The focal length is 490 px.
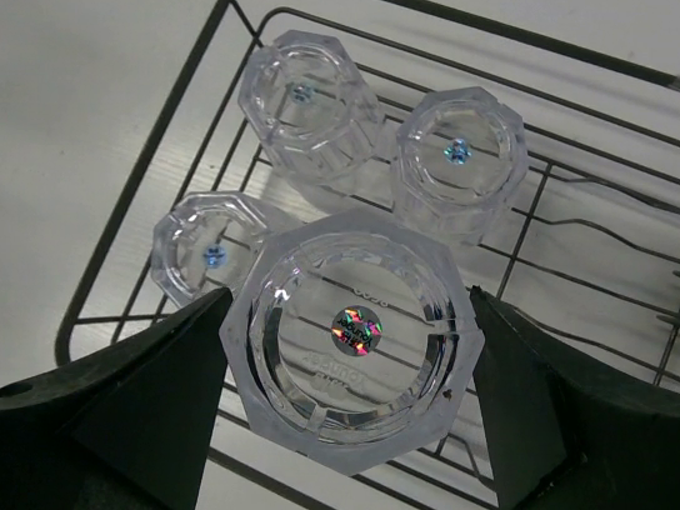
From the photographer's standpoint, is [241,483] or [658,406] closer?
[658,406]

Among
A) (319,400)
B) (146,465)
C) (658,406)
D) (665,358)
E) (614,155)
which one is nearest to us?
(658,406)

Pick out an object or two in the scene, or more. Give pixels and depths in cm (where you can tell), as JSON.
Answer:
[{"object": "clear faceted tumbler", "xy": [351, 338]}, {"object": "rack", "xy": [458, 15], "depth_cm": 24.9}]

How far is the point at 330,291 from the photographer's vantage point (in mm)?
131

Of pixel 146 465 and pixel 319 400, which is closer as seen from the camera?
pixel 146 465

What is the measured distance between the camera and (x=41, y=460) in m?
0.066

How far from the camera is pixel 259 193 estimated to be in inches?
14.56

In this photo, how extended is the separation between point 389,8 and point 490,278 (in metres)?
0.220

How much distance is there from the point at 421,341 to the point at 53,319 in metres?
0.353

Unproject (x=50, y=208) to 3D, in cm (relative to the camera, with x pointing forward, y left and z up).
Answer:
(39.5, 22.7, 3.7)

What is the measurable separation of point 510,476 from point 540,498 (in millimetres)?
19

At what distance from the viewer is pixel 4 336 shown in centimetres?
38.9

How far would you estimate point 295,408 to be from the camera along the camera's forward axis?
12.3cm

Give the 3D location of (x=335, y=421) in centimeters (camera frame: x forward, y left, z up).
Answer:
(12.2, 0.1, -4.1)

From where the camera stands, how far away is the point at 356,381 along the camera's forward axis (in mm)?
126

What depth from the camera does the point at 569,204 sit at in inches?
13.18

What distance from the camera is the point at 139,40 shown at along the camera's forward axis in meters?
0.399

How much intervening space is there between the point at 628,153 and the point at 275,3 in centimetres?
29.0
